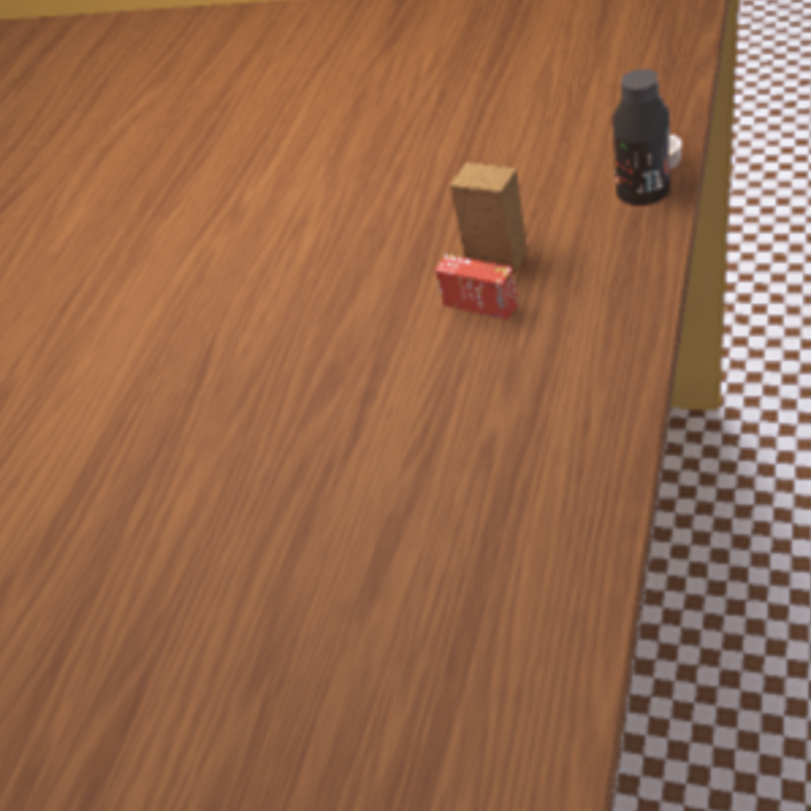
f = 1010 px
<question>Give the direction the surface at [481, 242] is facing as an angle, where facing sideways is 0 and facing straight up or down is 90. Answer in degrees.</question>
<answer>0 deg</answer>
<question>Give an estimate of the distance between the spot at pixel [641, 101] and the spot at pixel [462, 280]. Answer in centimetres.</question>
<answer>20.8 centimeters</answer>
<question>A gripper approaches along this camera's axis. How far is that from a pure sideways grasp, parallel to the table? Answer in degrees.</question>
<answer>45 deg</answer>
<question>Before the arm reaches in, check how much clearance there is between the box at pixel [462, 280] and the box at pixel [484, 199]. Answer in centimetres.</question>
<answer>3.2 centimeters</answer>
